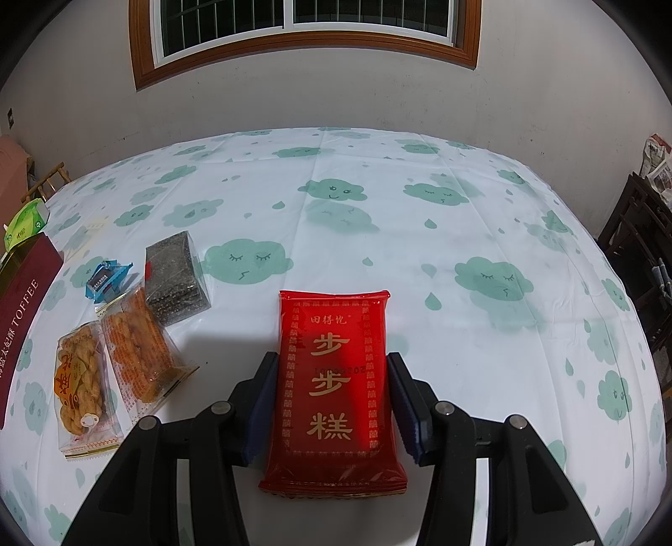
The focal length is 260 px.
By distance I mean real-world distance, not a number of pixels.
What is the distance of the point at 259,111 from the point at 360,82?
431 millimetres

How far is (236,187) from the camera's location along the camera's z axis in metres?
0.248

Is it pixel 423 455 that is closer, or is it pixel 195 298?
pixel 423 455

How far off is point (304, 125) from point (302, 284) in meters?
1.030

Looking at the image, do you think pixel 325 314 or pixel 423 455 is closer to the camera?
pixel 423 455

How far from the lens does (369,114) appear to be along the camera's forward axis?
2.857 ft

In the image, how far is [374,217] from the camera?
0.206 metres

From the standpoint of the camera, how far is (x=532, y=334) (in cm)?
13.2

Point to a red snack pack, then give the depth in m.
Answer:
(334, 391), 0.102 m

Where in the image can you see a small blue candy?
(105, 282)

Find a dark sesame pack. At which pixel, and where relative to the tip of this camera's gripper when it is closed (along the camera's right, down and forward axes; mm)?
(174,279), offset (-90, -43, -2)

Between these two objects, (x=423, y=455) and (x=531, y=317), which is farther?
(x=531, y=317)

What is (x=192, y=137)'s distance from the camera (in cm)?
92.7

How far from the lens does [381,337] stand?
0.118 metres

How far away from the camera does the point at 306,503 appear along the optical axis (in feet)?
0.269

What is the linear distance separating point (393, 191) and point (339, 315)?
0.167m

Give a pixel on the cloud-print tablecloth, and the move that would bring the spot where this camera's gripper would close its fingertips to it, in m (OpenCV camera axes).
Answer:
(420, 235), offset (0.070, -0.080, 0.063)

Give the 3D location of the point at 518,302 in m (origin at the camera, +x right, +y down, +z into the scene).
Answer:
(0.134, 0.009, 0.150)

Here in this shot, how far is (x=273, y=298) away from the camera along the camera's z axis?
15.2cm

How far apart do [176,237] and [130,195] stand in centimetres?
23.4

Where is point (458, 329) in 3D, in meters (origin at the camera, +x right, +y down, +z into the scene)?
(0.075, 0.023, 0.138)
